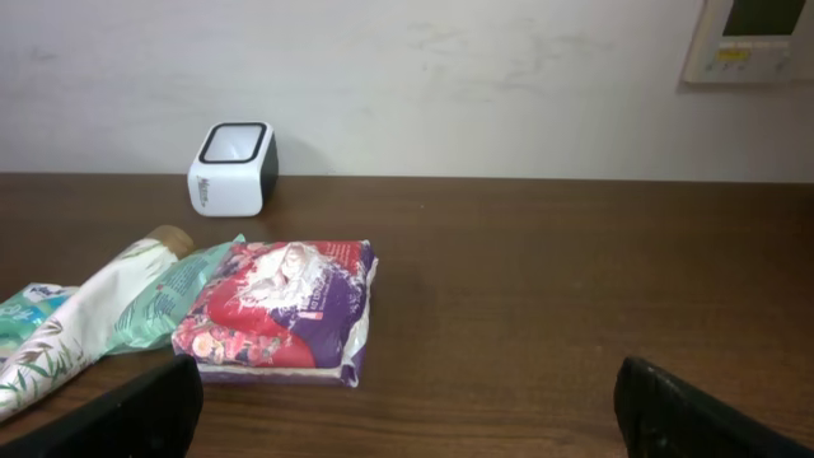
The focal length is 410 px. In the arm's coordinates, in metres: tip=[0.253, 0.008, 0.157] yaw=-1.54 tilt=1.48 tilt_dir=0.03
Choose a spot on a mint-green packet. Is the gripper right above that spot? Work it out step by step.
Mint-green packet: at (154, 313)
Where the gripper would land: below the image
Offset right in the image: about -0.186 m
Offset up in the image: about 0.163 m
Image right, in the arm's axes = (cos(yaw), sin(yaw)) = (cos(-1.54), sin(-1.54)) = (0.031, -1.000)
Image up, in the arm's axes = (-sin(yaw), cos(yaw)) = (1.000, 0.031)
Move = offset right * image right + offset up * image up = -0.186 * (0.031, -1.000) + 0.163 * (1.000, 0.031) = (0.157, 0.191) m
New position = tip + move = (0.253, 0.008) + (0.157, 0.191) = (0.410, 0.199) m
Length of the move = sqrt(0.157^2 + 0.191^2) = 0.247 m
Lined up (within 0.02 m)? 0.247 >= 0.02, so no
